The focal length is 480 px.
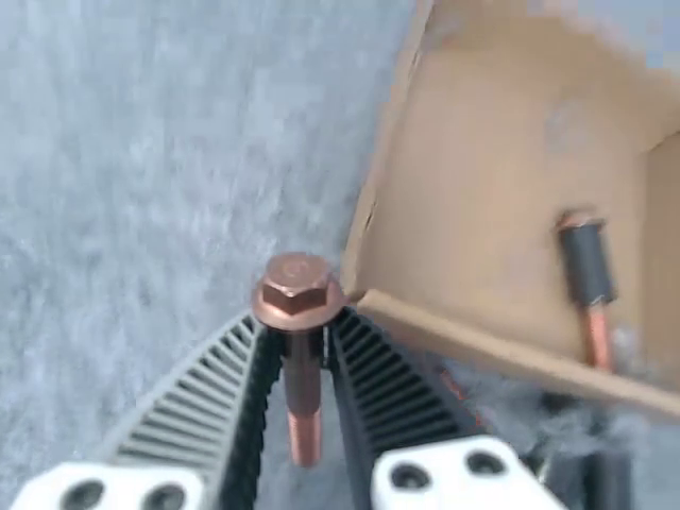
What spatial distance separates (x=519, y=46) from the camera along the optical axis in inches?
8.07

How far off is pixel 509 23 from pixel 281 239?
0.135m

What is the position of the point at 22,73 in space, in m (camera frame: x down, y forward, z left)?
(-0.060, 0.156, 0.104)

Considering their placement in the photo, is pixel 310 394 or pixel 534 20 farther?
pixel 534 20

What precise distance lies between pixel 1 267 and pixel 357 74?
0.451 ft

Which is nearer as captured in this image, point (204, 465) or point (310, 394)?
point (204, 465)

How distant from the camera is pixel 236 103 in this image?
16.8cm

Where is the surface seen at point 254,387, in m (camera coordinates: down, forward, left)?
(0.027, 0.100, 0.018)

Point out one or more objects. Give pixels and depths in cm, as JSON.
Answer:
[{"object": "cardboard box", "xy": [478, 213], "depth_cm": 19.6}, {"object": "copper bolt", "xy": [303, 372], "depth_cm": 12.3}]

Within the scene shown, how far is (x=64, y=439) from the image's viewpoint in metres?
0.137

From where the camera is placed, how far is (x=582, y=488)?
0.164 meters

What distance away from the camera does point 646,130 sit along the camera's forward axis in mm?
216

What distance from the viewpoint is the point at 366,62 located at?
0.190 metres

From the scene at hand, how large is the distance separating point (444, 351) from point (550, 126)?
0.381 feet

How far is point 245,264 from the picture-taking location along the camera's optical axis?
0.159 metres

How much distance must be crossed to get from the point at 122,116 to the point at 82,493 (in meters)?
0.125

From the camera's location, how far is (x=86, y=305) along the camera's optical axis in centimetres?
14.7
